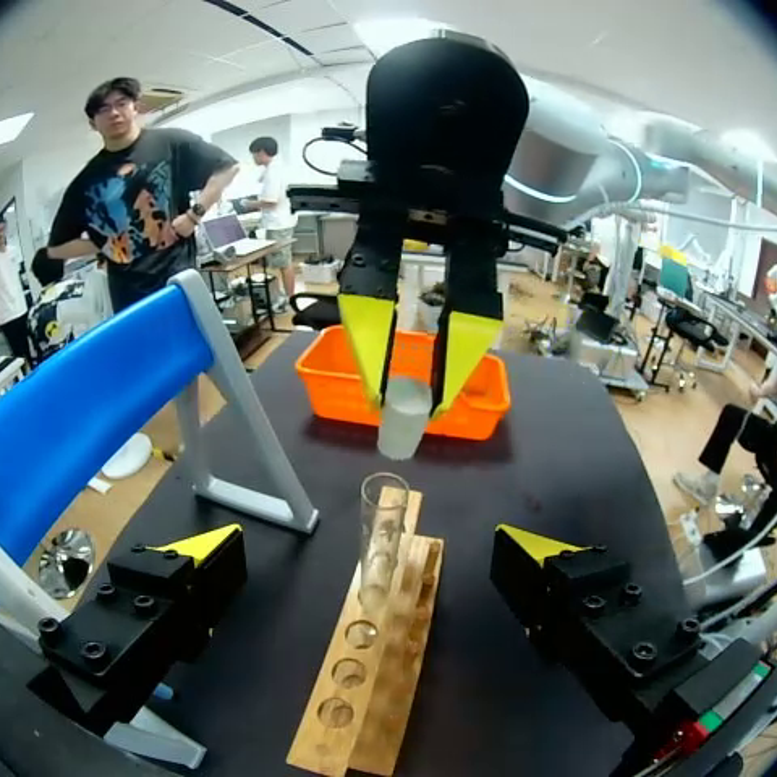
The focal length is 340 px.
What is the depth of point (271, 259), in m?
2.765
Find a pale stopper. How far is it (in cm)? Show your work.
Pixel: (402, 420)
Endpoints: (392, 458), (415, 379)
Size in the image = √((415 - 392)² + (458 - 379)²) = 82 px
True size ≈ 3.1 cm
Depth = focal length × true size / size in the image = 340 × 3.1 / 82 = 12.9 cm
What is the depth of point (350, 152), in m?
4.030
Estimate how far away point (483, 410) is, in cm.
42.6
